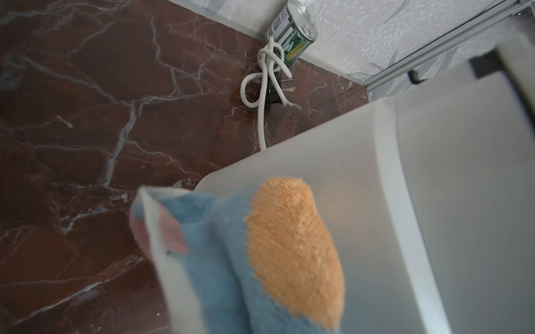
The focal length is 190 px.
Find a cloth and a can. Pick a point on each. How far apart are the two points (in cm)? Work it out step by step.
Cloth: pixel (244, 287), depth ≈ 5.7 cm
Can: pixel (292, 29), depth ≈ 31.3 cm
Offset across the image ≈ 25.4 cm
Depth offset = 31.3 - 5.7 = 25.6 cm
Distance = sqrt(offset across the image^2 + depth offset^2) = sqrt(25.4^2 + 25.6^2) = 36.1 cm
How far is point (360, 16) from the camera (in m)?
0.40
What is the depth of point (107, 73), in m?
0.18
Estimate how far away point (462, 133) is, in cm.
6.0
